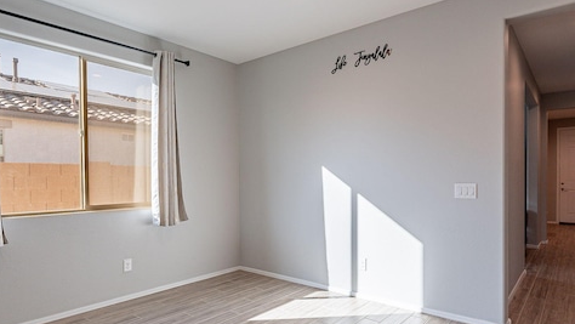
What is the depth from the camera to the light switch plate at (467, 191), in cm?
304.9
